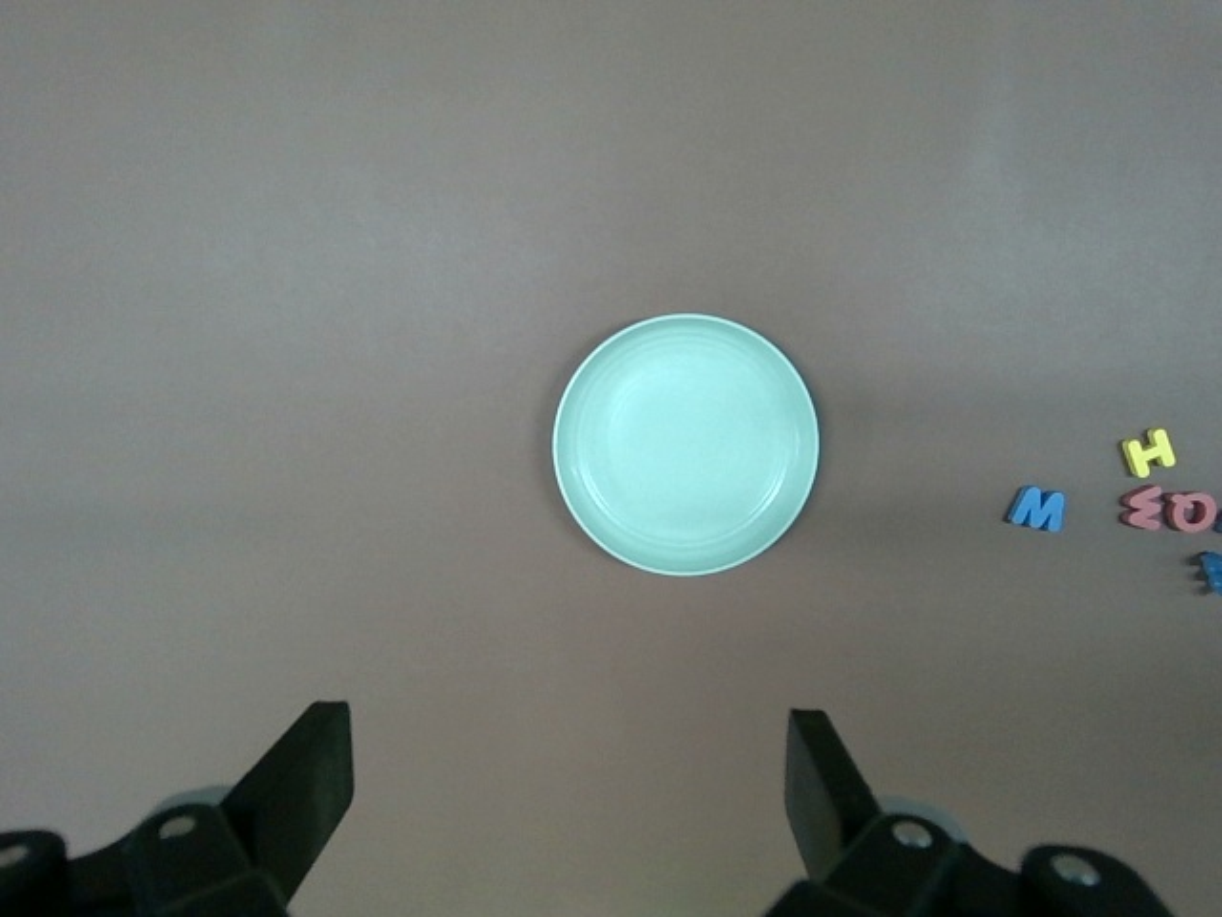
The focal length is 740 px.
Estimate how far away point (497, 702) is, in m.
0.626
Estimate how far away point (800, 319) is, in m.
0.562
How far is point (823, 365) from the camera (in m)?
0.568
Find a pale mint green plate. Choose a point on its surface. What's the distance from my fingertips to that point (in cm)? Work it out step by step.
Where the fingertips would meet: pixel (570, 746), depth ≈ 16.4 cm
Pale mint green plate: pixel (684, 440), depth ≈ 57.7 cm
Ahead = object depth - fingertip depth = 57.7 - 16.4 = 41.3 cm
Right of the fingertips ≈ 6.3 cm
Down from the fingertips ≈ -8.3 cm
Distance = √(ahead² + right² + down²) = √(41.3² + 6.3² + (-8.3)²) = 42.6 cm
